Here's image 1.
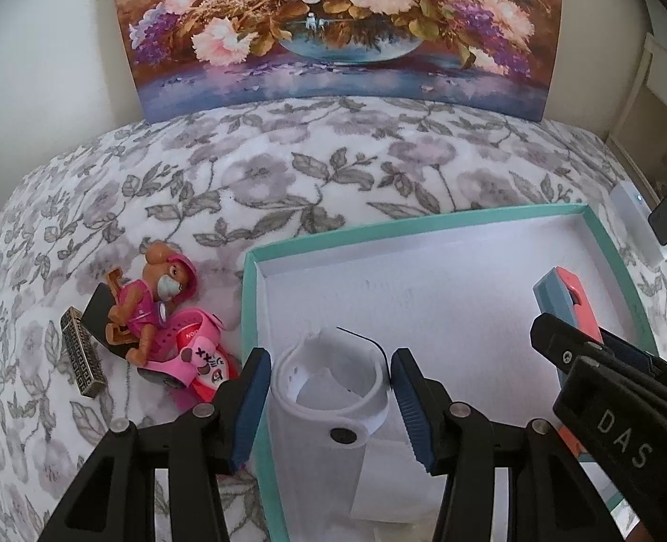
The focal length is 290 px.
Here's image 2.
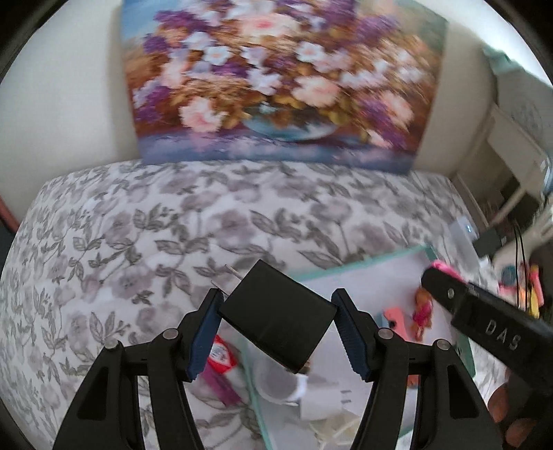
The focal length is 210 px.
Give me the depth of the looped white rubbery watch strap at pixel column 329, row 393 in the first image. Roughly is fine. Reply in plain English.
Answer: About 15cm from the camera.
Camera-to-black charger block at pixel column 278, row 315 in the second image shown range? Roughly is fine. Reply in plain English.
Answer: Close to 10cm.
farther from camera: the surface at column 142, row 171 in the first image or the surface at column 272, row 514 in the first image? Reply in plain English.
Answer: The surface at column 142, row 171 in the first image.
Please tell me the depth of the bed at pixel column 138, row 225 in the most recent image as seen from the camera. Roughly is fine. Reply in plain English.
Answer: 30cm from the camera.
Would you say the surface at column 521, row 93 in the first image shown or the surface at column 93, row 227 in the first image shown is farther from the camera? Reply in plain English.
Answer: The farther one is the surface at column 521, row 93 in the first image shown.
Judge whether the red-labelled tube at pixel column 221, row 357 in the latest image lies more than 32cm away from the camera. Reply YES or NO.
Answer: NO
